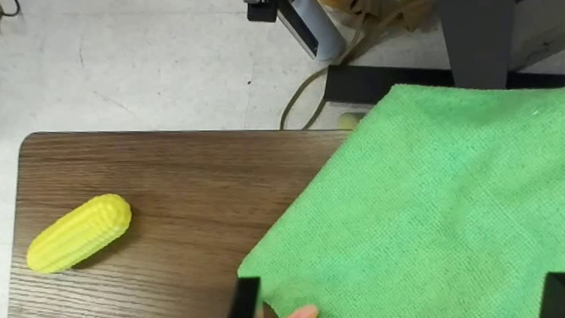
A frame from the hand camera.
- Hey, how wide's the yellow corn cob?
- 1.3 inches.
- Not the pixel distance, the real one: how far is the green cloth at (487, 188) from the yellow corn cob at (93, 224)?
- 10.3 inches.
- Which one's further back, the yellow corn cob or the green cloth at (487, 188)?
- The yellow corn cob.
